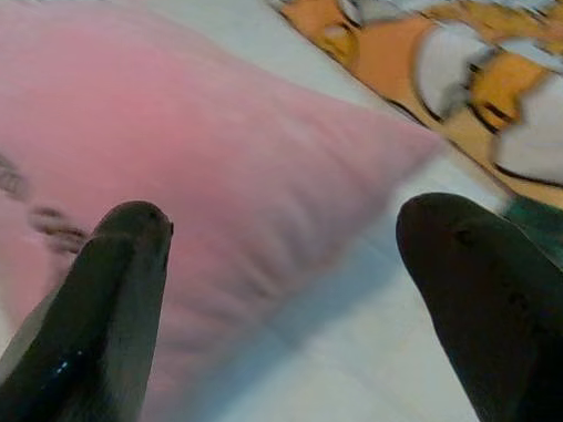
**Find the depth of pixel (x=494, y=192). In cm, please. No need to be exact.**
40 centimetres

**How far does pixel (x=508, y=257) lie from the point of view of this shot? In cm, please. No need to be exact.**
7 centimetres

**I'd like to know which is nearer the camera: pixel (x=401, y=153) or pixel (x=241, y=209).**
pixel (x=241, y=209)

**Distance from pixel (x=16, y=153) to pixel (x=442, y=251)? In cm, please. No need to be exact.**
18 centimetres

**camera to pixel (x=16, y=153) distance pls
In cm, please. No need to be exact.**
19 centimetres

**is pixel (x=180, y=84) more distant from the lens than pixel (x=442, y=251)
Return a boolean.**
true

